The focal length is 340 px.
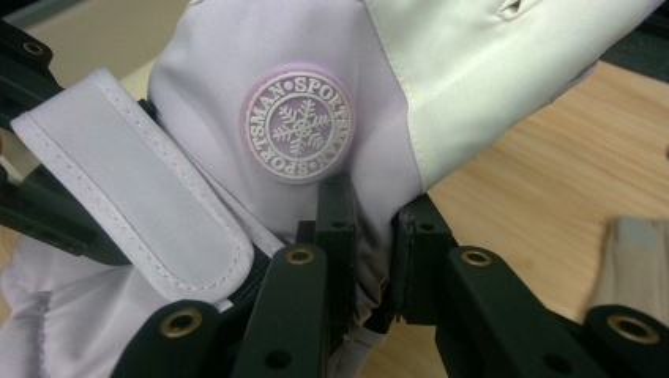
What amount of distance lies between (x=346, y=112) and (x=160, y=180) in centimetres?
4.6

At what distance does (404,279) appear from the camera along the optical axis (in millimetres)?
78

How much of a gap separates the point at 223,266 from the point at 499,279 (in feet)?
0.19

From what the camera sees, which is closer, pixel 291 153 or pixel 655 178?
pixel 291 153

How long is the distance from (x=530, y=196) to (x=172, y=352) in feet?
0.90

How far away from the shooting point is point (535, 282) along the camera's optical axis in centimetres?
22.4

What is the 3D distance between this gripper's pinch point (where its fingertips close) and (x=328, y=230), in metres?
0.04

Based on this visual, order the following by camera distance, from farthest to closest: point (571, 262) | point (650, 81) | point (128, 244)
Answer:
point (650, 81) > point (571, 262) > point (128, 244)

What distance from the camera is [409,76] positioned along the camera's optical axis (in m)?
0.08

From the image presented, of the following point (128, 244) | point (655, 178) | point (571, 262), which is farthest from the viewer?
point (655, 178)

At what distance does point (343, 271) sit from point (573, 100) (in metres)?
0.34

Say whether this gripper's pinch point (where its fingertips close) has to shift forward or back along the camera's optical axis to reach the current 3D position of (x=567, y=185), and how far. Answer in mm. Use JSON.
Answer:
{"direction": "forward", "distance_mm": 151}

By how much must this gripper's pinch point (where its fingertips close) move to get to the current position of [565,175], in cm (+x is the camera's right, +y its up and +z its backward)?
(17.4, 1.7, -15.6)

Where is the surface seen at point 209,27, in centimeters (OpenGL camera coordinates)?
(-2.9, 3.7, -7.9)

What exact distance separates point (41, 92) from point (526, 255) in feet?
0.87

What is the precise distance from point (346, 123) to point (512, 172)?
9.26 inches

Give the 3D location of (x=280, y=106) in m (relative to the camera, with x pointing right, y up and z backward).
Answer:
(-0.013, 0.019, -0.080)

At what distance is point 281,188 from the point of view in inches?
3.45

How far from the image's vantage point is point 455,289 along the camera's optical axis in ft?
0.21

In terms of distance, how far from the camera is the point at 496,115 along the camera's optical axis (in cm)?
8.1

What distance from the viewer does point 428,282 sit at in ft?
0.25

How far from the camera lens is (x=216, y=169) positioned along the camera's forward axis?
0.280 ft

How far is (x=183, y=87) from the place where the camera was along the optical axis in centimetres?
8.3

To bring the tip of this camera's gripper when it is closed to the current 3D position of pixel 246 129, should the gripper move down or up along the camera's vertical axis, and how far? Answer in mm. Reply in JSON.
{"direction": "up", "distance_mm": 21}

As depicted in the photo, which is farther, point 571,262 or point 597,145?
point 597,145

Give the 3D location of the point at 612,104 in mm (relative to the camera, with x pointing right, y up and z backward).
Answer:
(253, 76, -309)
